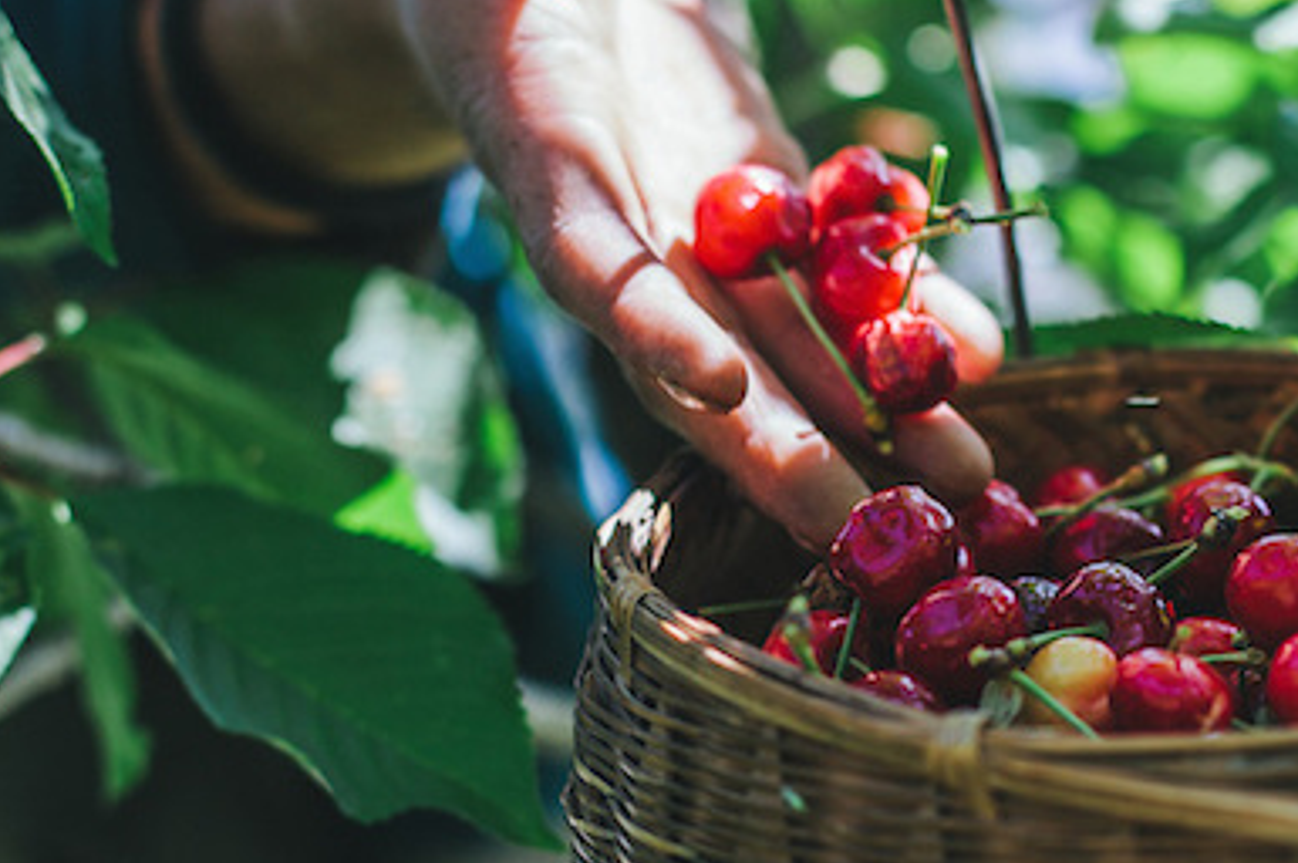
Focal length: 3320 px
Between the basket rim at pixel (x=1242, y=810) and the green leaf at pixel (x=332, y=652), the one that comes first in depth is the basket rim.
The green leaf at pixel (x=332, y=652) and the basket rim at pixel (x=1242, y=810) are 216 millimeters apart.
